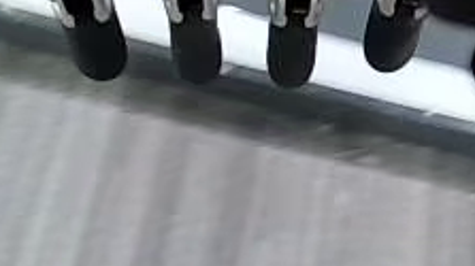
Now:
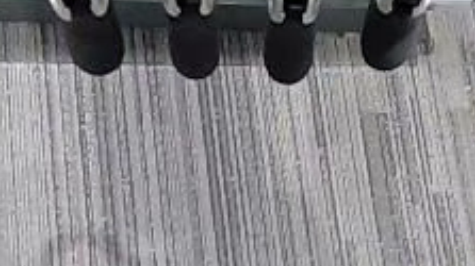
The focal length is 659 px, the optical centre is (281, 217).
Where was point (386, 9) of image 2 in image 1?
on the gripper
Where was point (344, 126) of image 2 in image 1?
out of view
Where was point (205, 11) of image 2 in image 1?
on the gripper
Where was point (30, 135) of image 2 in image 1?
[416, 251]
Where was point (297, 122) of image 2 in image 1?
out of view
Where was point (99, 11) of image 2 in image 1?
on the gripper
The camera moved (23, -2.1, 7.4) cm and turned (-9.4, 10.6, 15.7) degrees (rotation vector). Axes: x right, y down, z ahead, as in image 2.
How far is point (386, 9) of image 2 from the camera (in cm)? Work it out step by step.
In image 1: it moves with the camera, so can't triangulate
Estimated depth ~ 14.7 cm
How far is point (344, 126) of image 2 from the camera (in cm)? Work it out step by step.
In image 1: out of view, so can't triangulate
Estimated depth ~ 69.6 cm
